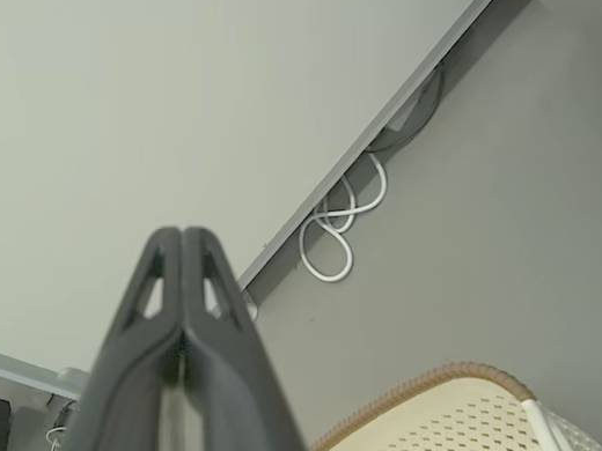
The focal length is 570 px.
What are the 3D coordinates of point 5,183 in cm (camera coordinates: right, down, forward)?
(-41.2, -5.9, 73.0)

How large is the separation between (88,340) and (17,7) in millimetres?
572

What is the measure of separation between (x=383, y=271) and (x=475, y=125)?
22.4 cm

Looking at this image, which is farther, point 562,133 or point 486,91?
point 486,91

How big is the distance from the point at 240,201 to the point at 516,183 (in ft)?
1.20

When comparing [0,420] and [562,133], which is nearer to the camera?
[562,133]

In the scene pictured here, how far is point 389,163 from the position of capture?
0.89 m

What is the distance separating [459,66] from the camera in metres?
0.85

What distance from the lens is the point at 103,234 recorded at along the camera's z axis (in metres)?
0.82

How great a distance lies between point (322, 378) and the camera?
0.81m

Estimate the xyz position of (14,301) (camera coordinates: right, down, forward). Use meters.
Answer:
(-0.464, 0.125, 0.855)

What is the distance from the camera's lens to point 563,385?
56.7 cm

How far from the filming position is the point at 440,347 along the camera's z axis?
68.7cm

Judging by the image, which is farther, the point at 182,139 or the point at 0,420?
the point at 0,420

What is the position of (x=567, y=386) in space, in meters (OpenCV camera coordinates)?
(0.237, 0.146, 0.563)

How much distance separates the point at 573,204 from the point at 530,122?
0.429 feet

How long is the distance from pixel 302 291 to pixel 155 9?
0.49 meters

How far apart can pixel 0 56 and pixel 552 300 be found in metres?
0.67

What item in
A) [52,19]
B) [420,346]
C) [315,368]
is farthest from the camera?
[315,368]

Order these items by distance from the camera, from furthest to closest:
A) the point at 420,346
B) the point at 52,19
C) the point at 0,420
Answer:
1. the point at 0,420
2. the point at 420,346
3. the point at 52,19

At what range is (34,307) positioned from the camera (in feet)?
2.86

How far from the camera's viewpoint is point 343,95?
31.01 inches

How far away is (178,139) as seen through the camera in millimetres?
760
